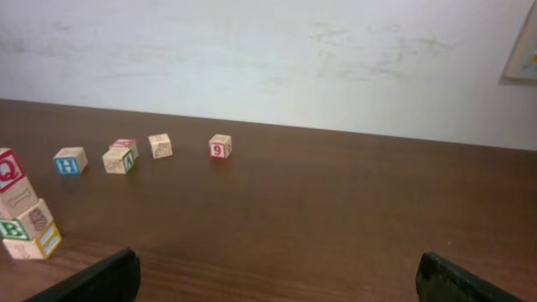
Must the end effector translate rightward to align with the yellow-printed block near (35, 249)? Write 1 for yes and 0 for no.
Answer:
0
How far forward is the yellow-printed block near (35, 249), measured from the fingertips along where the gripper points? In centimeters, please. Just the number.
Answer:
15.3
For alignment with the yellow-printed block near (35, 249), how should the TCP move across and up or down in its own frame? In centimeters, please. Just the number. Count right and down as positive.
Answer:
(-24.7, 13.3)
